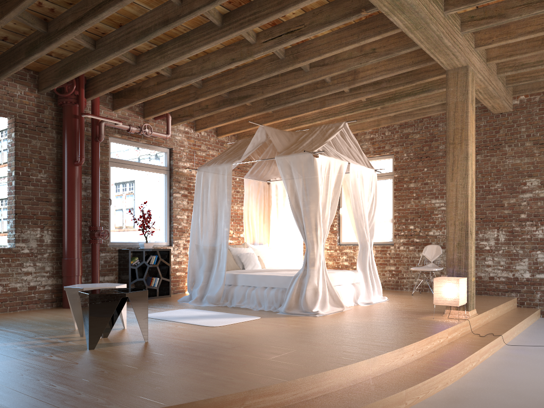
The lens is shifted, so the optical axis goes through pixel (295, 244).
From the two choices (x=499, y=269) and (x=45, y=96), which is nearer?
(x=45, y=96)

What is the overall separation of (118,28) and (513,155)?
20.8ft

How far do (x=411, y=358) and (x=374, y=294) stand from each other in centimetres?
304

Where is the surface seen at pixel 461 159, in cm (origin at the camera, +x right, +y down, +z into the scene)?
(207, -107, 585)

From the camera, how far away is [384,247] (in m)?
9.32

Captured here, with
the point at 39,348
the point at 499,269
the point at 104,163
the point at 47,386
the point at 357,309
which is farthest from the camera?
the point at 499,269

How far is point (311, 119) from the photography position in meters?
8.86

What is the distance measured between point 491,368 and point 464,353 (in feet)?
0.98

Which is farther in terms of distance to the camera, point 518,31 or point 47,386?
point 518,31

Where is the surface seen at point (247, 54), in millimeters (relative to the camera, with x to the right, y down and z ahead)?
(-608, -2390, 5892)

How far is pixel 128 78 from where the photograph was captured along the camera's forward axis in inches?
252

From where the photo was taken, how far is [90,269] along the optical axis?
24.0 ft

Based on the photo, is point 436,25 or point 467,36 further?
point 467,36

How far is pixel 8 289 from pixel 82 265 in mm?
972

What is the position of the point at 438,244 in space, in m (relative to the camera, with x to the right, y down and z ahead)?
(2.64, 0.00, 8.68)

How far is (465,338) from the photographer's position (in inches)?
208

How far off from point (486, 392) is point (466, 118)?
11.4 feet

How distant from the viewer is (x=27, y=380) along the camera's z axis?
10.4ft

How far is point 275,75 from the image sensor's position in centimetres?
648

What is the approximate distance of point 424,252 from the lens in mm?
8652

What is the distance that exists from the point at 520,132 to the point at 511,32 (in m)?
2.52

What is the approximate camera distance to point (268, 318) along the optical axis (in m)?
5.77

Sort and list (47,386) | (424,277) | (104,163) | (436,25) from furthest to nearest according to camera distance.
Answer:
(424,277), (104,163), (436,25), (47,386)
